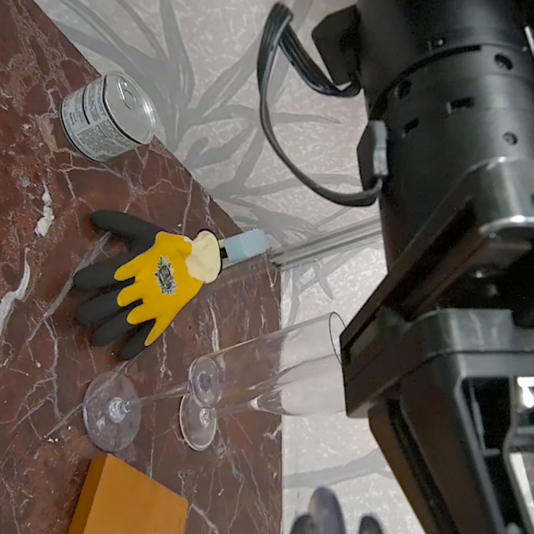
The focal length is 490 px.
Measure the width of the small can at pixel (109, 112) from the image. 9 cm
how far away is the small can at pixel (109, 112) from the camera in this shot 50 cm
